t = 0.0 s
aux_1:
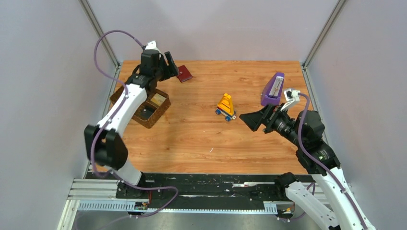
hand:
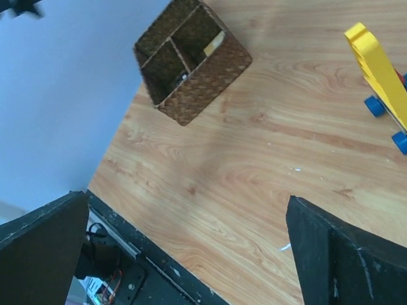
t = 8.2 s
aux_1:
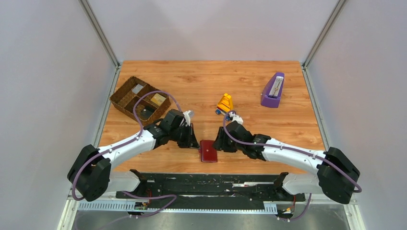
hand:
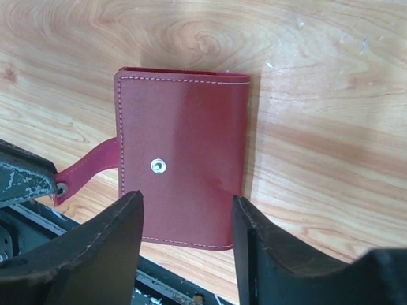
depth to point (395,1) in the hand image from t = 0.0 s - 486 millimeters.
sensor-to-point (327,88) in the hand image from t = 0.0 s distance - 502 millimeters.
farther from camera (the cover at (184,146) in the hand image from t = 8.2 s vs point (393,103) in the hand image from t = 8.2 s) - The cover at (184,146) in the hand image from t = 8.2 s.
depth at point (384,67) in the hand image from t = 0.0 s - 300 millimeters.
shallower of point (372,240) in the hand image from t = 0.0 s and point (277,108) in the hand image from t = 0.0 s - Point (372,240) in the hand image from t = 0.0 s.
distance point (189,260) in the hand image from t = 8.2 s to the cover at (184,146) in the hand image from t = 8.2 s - 98 millimeters.
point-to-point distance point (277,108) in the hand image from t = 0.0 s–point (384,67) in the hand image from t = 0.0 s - 251 millimeters.
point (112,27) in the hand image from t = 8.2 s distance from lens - 228 millimeters.
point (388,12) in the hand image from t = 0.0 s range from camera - 486 millimeters.
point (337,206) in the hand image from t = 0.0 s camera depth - 424 millimeters.
